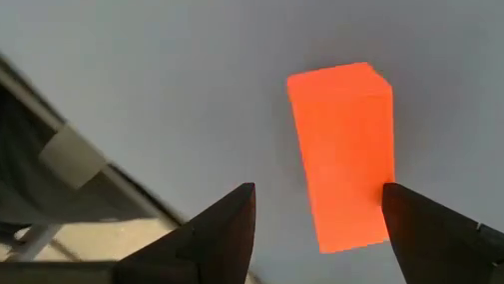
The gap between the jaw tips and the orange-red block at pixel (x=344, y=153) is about 1.7 centimetres.
